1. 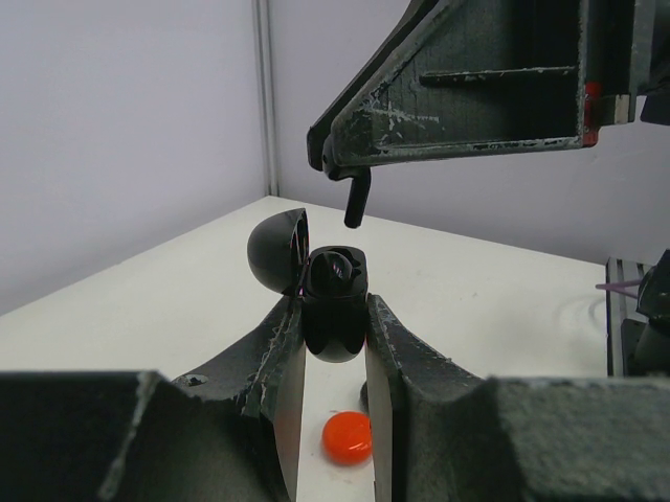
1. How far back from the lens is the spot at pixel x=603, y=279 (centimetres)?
Maybe 63.6 centimetres.
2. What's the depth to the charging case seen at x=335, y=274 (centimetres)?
Close to 12.4 centimetres.
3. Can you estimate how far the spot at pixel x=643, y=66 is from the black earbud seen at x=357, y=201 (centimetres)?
Approximately 9.9 centimetres.
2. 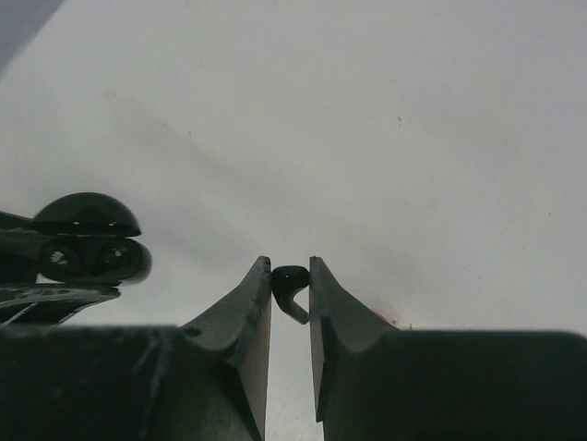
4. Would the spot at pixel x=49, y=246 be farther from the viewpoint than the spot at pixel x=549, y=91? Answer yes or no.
No.
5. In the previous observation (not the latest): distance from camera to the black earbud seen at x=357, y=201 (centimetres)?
I'd say 13.8 centimetres.
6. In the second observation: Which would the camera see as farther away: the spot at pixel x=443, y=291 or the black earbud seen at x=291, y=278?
The spot at pixel x=443, y=291 sits farther back.
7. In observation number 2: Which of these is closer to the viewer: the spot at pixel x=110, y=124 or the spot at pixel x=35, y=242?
The spot at pixel x=35, y=242 is closer.
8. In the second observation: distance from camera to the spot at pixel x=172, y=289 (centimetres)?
About 38.3 centimetres from the camera.
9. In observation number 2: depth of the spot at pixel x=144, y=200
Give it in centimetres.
That's 40.9 centimetres.
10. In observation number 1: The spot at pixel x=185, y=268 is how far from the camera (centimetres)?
Around 66.4 centimetres.
